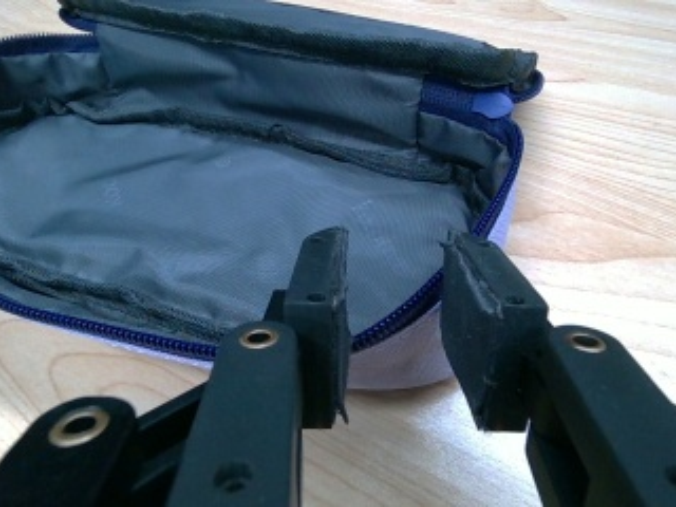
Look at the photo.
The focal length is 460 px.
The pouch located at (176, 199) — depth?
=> 19.1 cm
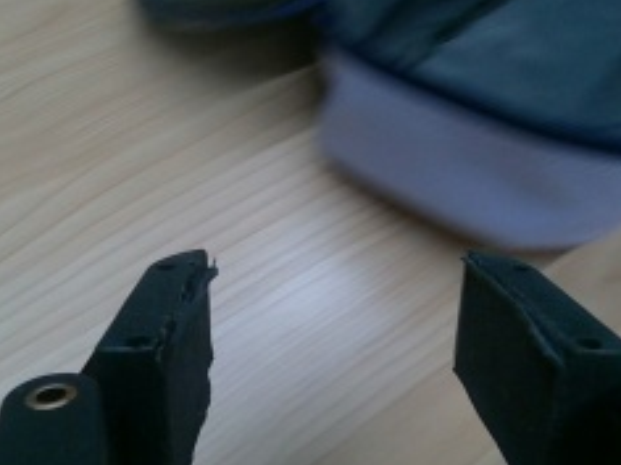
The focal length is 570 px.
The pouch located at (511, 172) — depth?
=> 15.9 cm
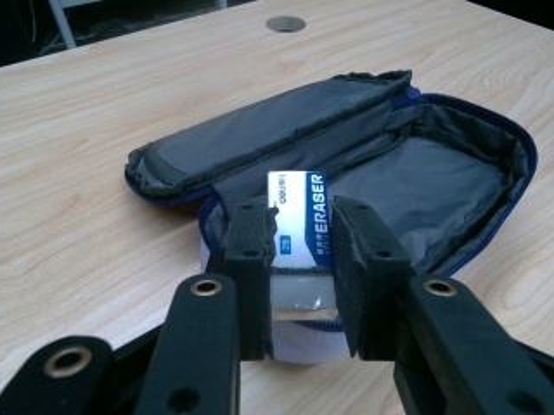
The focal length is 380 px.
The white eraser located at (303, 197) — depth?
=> 11.3 cm
